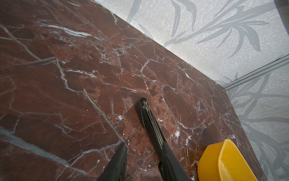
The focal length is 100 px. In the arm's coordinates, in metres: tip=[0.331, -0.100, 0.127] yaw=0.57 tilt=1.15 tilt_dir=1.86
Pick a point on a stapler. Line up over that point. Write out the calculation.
Stapler: at (148, 116)
Spot straight below the gripper: (107, 157)
Error right in the image ~ 0.071 m
Error up in the image ~ 0.073 m
Image right, in the arm's axes = (cos(yaw), sin(yaw)) = (cos(0.57), sin(0.57)) = (0.842, 0.540)
Image up, in the arm's axes = (-sin(yaw), cos(yaw)) = (-0.540, 0.842)
Move = error right * image right + error up * image up = 0.071 * (0.842, 0.540) + 0.073 * (-0.540, 0.842) = (0.020, 0.100) m
New position = tip + move = (0.331, -0.100) + (0.020, 0.100) = (0.351, 0.000) m
Length of the move = sqrt(0.020**2 + 0.100**2) = 0.102 m
Lined up to begin with (within 0.02 m)? 0.102 >= 0.02, so no
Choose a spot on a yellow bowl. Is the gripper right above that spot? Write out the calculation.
Yellow bowl: at (219, 161)
Spot straight below the gripper: (107, 157)
Error right in the image ~ 0.234 m
Error up in the image ~ -0.007 m
Image right, in the arm's axes = (cos(yaw), sin(yaw)) = (cos(0.57), sin(0.57)) = (0.842, 0.540)
Image up, in the arm's axes = (-sin(yaw), cos(yaw)) = (-0.540, 0.842)
Move = error right * image right + error up * image up = 0.234 * (0.842, 0.540) + (-0.007) * (-0.540, 0.842) = (0.201, 0.120) m
New position = tip + move = (0.331, -0.100) + (0.201, 0.120) = (0.532, 0.020) m
Length of the move = sqrt(0.201**2 + 0.120**2) = 0.234 m
Lined up (within 0.02 m)? 0.234 >= 0.02, so no
